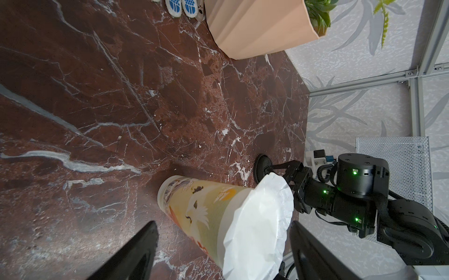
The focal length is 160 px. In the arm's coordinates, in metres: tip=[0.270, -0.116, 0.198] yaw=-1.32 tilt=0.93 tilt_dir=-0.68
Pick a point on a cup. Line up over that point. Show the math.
Cup: pixel (200, 204)
Going straight down, the gripper lands at: (127, 180)
Error right in the picture ~ 0.039 m
Error up in the picture ~ -0.015 m
Picture right, in the arm's axes = (cos(yaw), sin(yaw)) = (cos(-1.32), sin(-1.32)) = (0.248, -0.969)
Picture up, in the arm's axes = (-sin(yaw), cos(yaw)) = (0.969, 0.248)
Move = error right * picture right + error up * picture up = 0.039 * (0.248, -0.969) + (-0.015) * (0.969, 0.248) = (-0.005, -0.042) m
Target = tip + move = (0.270, -0.116) + (-0.005, -0.042) = (0.265, -0.158) m
Distance to move = sqrt((-0.005)**2 + (-0.042)**2) = 0.042 m
Already lined up (within 0.02 m)? 0.042 >= 0.02, so no
